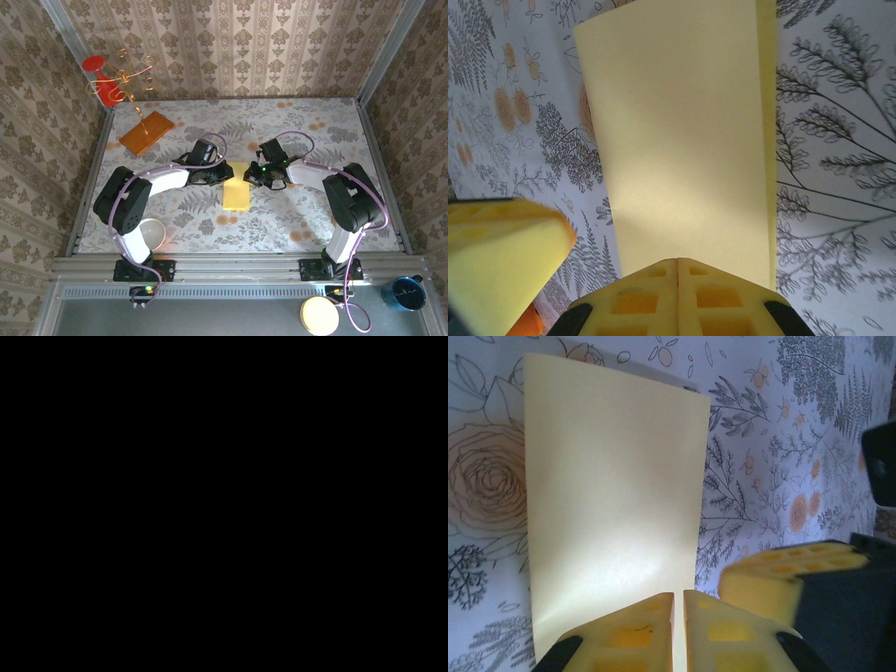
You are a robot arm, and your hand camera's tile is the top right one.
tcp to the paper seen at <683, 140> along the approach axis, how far 4.5 centimetres
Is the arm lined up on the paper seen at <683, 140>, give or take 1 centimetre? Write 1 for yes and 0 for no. 0
